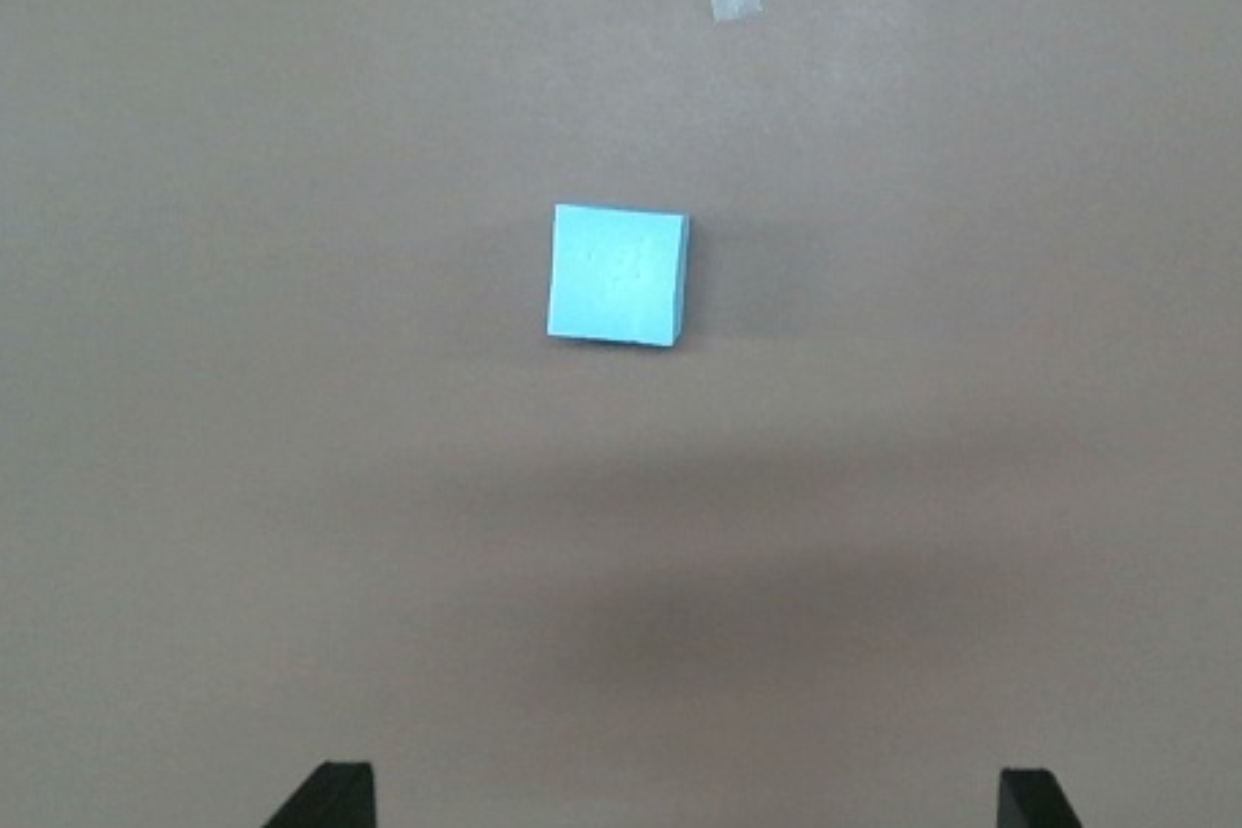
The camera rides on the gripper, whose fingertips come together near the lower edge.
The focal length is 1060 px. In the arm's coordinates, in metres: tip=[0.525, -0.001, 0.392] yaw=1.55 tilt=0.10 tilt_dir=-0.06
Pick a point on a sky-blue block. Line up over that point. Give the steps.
Sky-blue block: pixel (619, 268)
Going straight down, the gripper lands at: (740, 364)
Error right in the image ≈ -0.054 m
Error up in the image ≈ 0.056 m
Image right, in the arm's axes = (cos(yaw), sin(yaw)) = (cos(1.55), sin(1.55)) = (0.021, 1.000)
Image up, in the arm's axes = (-sin(yaw), cos(yaw)) = (-1.000, 0.021)
Move = error right * image right + error up * image up = -0.054 * (0.021, 1.000) + 0.056 * (-1.000, 0.021) = (-0.057, -0.053) m
Goal = tip + move = (0.525, -0.001) + (-0.057, -0.053) = (0.468, -0.054) m
Length of the move = sqrt((-0.057)^2 + (-0.053)^2) = 0.078 m
Lined up already (within 0.02 m)? 0.078 >= 0.02, so no
